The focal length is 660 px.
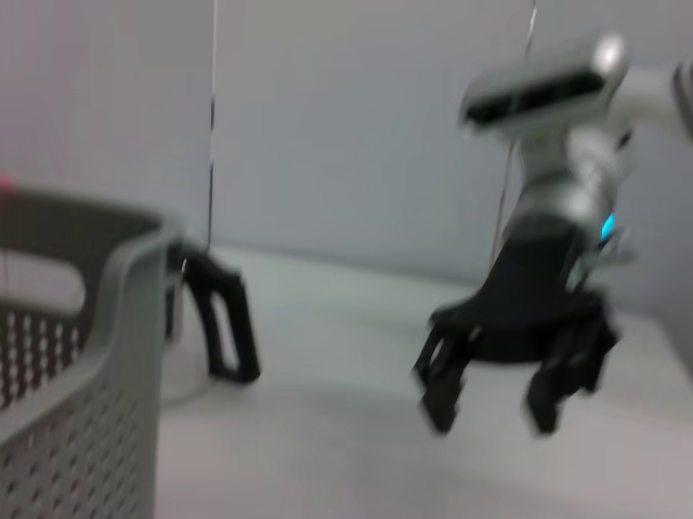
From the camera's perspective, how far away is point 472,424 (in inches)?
20.14

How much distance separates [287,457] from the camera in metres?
0.447

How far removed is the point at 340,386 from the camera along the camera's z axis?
0.549m

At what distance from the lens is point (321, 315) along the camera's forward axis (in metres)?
0.698

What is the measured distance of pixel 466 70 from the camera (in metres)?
0.791

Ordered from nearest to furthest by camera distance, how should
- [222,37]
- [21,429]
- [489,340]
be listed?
[21,429] → [489,340] → [222,37]

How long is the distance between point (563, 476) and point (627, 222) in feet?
1.466

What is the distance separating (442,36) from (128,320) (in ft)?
2.110

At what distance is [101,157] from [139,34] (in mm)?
159

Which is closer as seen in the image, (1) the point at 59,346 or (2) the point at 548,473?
(1) the point at 59,346

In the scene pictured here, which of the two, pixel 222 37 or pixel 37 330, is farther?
pixel 222 37

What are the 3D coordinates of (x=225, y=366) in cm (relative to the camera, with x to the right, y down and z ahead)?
(-8.8, 7.8, 50.8)

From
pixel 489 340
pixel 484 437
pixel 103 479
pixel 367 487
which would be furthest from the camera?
pixel 484 437

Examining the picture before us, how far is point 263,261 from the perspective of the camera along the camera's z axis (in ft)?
2.816

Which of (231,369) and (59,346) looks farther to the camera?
(231,369)

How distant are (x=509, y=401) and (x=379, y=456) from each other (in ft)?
0.491

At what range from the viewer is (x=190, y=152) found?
2.746 ft

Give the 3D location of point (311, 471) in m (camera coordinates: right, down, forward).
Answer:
(-0.019, 0.136, 0.434)

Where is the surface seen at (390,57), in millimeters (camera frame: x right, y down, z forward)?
(61, -251, 802)

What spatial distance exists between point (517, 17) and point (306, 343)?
0.451 metres

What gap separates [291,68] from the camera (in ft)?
2.716

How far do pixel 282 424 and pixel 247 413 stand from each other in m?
0.030

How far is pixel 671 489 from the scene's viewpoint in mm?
453
